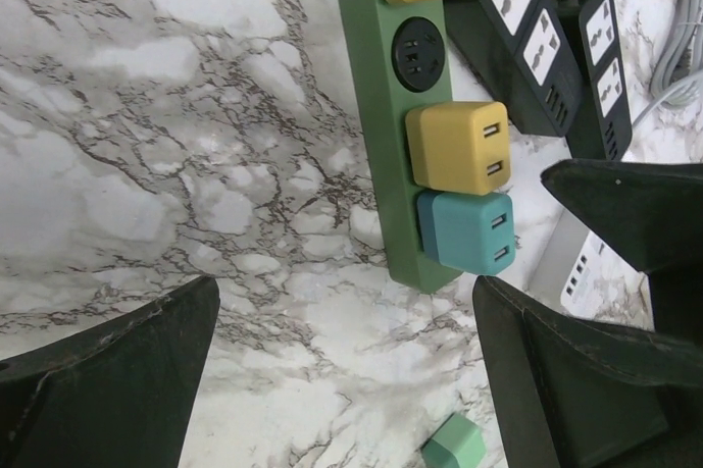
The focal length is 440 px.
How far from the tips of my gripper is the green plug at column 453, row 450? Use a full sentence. The Euclidean distance from the gripper fingertips to the green plug at column 453, row 450 is 0.252 m.
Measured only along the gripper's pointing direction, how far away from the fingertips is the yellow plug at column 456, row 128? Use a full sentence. Counting only the direction the gripper points, the yellow plug at column 456, row 128 is ahead of the jaw tips by 0.081 m.
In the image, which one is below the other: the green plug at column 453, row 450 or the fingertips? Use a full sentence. In the image, the green plug at column 453, row 450 is below the fingertips.
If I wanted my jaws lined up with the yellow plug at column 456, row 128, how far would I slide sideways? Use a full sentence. Lining my fingers up with the yellow plug at column 456, row 128 takes a sideways move of 0.047 m right.
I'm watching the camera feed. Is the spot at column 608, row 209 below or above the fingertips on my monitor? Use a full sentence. The spot at column 608, row 209 appears above the fingertips in the image.
